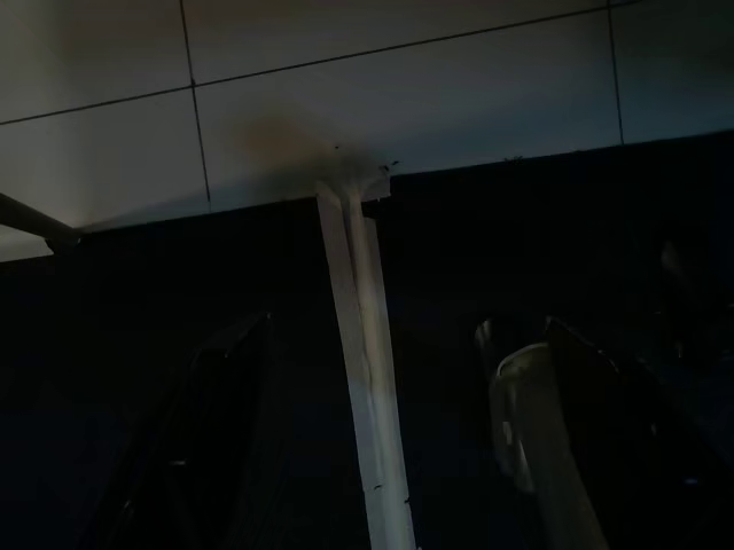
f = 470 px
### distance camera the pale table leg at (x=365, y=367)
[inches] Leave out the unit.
24.8

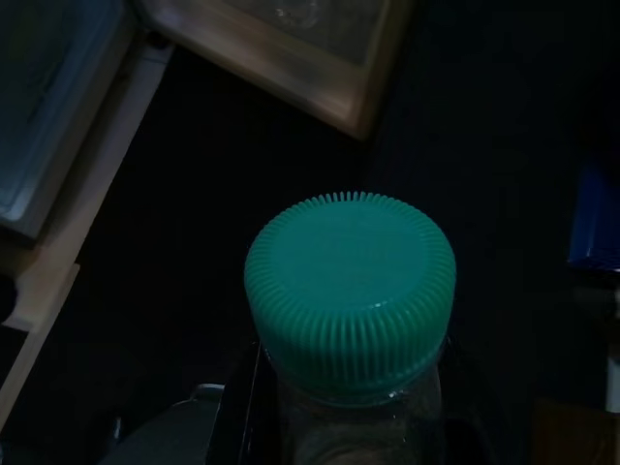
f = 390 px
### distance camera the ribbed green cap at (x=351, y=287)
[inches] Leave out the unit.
2.4

